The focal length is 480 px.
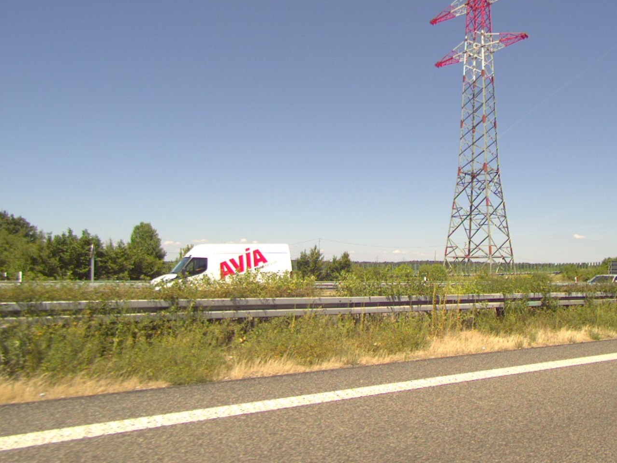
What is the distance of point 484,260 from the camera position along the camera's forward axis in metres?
62.2

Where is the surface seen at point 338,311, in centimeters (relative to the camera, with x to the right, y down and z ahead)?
(56, 139, 856)

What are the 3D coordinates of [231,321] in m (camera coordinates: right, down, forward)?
(-1.25, 1.44, 7.87)

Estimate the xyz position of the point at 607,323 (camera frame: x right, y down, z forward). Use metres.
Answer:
(6.58, 1.95, 10.03)

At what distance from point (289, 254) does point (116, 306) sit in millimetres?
14454

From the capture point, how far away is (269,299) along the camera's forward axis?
8.01 metres

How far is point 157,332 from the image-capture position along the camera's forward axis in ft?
22.6

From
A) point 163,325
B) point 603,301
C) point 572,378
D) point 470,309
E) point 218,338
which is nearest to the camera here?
point 572,378

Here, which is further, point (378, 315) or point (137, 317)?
point (378, 315)

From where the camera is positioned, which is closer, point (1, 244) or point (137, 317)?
point (137, 317)

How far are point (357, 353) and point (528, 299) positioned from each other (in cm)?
617

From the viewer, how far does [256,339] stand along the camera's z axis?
7084 millimetres

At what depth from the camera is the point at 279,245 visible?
21.2 m

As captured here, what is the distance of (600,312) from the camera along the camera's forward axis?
10847 mm

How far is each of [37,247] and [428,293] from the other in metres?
39.6

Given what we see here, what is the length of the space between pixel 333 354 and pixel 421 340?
6.51 ft

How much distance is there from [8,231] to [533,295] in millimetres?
47886

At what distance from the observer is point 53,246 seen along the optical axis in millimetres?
40432

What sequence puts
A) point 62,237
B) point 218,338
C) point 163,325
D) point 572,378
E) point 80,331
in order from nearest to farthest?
point 572,378, point 80,331, point 163,325, point 218,338, point 62,237

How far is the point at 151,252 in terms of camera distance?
1765 inches

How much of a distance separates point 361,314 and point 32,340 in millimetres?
5455

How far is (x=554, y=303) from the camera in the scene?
11415 millimetres

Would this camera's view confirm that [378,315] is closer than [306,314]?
No
